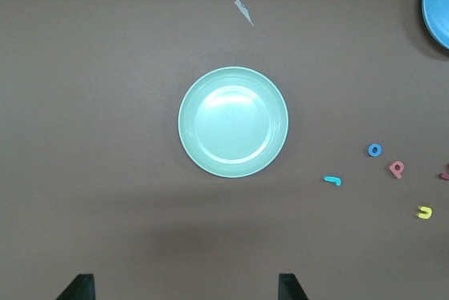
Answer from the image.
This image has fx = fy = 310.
- The green plate: how wide? Reply in plain English.
- Maybe 20 cm.
- Guess how far the green plate is from the lens. Reply in plain English.
- Roughly 58 cm from the viewpoint.
